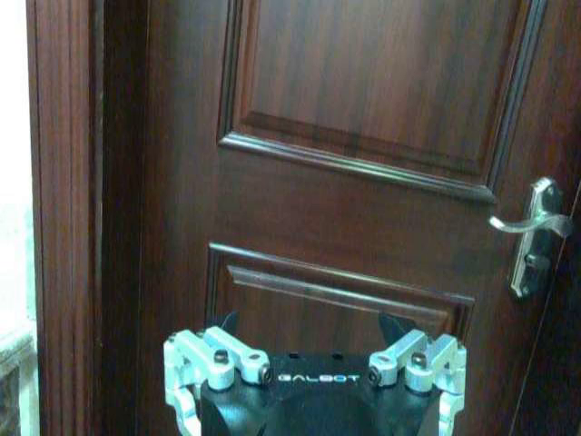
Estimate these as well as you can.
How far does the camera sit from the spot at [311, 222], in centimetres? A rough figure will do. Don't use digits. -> forty-six centimetres
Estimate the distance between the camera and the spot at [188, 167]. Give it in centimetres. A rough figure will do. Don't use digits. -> forty-five centimetres
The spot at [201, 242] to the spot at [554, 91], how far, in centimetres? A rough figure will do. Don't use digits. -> fifty-four centimetres
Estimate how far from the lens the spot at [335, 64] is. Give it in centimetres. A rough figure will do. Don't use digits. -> forty-two centimetres
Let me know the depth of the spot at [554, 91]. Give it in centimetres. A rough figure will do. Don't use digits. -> forty-one centimetres
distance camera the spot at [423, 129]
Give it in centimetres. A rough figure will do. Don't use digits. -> forty-three centimetres
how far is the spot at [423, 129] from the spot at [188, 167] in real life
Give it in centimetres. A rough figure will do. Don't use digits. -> thirty-five centimetres
